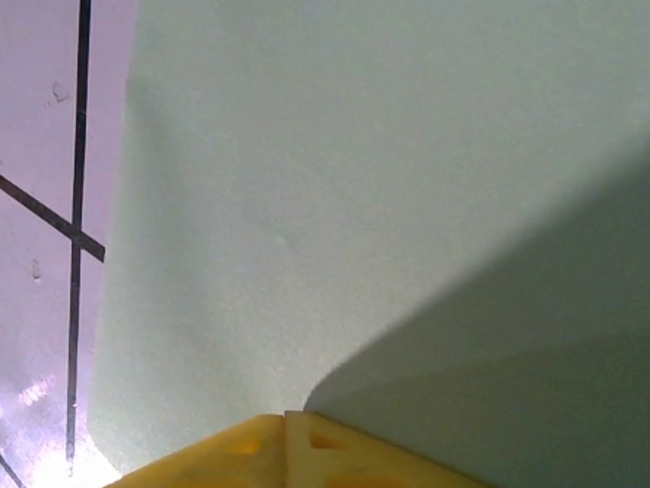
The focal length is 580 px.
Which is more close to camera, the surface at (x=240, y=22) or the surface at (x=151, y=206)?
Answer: surface at (x=240, y=22)
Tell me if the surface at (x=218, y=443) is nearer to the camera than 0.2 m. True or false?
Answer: True.
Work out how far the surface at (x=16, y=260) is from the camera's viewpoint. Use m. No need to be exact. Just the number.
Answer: 0.15
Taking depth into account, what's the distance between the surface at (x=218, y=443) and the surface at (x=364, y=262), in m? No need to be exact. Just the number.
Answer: 0.03
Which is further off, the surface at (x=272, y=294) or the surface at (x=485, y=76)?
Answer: surface at (x=272, y=294)
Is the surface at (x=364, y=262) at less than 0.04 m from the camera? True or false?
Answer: False.
